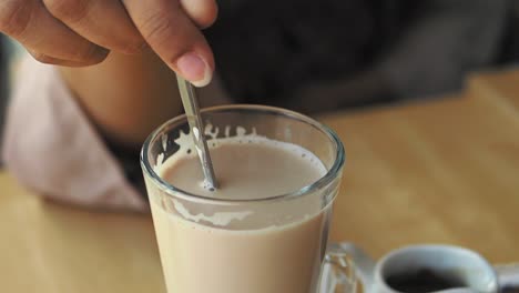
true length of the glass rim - 8 cm
